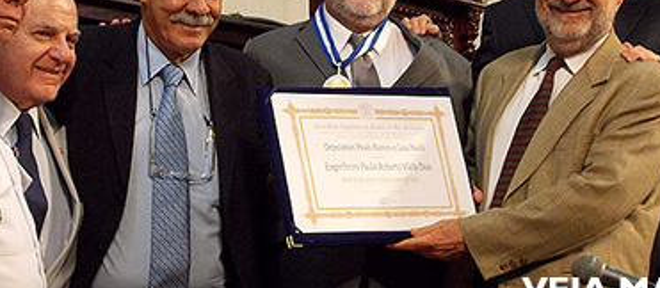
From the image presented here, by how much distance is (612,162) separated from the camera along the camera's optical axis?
289 cm

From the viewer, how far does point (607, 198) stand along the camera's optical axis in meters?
2.86

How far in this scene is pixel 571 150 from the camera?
9.81 ft

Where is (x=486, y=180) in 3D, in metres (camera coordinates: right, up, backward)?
(0.42, -0.10, -3.17)

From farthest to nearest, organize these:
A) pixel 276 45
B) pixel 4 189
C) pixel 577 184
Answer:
pixel 276 45 → pixel 577 184 → pixel 4 189

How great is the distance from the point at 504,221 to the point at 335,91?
57 cm

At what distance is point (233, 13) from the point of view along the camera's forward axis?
6388 millimetres

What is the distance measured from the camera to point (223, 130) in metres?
3.11

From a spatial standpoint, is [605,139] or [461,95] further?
[461,95]

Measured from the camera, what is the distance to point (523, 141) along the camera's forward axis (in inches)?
121

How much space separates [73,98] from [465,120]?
3.75 ft

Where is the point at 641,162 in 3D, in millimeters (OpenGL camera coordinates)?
(778, -47, -2908)

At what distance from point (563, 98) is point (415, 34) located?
684mm

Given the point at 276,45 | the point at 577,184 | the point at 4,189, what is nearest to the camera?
the point at 4,189

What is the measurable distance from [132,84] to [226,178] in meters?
0.35

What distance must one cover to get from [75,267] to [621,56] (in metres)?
1.52

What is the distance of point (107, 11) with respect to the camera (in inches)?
201

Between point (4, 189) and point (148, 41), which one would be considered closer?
point (4, 189)

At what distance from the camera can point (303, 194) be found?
2.95m

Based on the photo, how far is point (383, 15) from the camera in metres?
3.46

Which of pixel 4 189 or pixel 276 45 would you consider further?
pixel 276 45

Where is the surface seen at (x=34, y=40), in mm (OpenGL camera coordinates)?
(-709, 251, -2842)

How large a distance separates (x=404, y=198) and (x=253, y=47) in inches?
29.7
